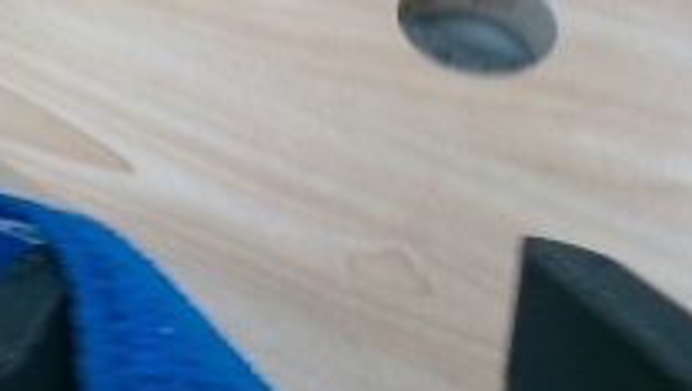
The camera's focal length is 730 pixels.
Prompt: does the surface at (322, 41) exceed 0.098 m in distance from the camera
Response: yes

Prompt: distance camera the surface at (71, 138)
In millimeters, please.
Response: In camera coordinates, the surface at (71, 138) has a depth of 195 mm.

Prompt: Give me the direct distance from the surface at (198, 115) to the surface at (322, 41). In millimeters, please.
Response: The distance of the surface at (198, 115) from the surface at (322, 41) is about 48 mm.

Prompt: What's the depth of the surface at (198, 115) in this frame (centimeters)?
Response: The range from the camera to the surface at (198, 115) is 21 cm.

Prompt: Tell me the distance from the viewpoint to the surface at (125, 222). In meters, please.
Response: The distance between the lens and the surface at (125, 222) is 0.18 m.

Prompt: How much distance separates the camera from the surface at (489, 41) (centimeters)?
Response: In camera coordinates, the surface at (489, 41) has a depth of 24 cm.

